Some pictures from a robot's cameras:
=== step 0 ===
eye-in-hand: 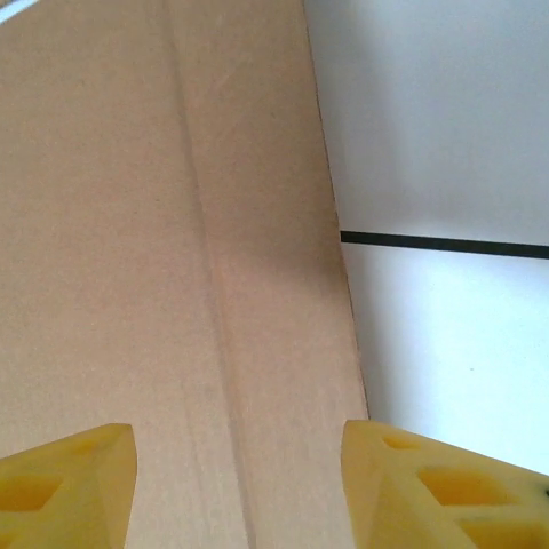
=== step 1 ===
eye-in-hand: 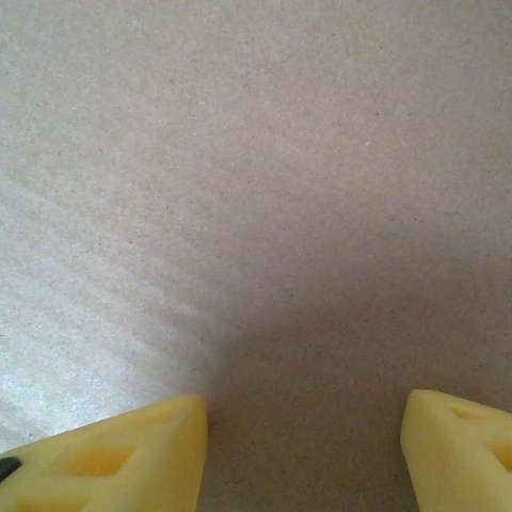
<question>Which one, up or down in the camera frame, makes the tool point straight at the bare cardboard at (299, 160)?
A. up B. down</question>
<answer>A.</answer>
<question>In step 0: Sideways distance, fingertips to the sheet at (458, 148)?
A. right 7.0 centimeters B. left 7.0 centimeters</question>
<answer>A.</answer>
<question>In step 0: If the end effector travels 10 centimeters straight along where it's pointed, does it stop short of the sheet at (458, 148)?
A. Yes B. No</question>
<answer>B.</answer>
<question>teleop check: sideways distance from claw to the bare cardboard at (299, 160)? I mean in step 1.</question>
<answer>left 0.2 centimeters</answer>
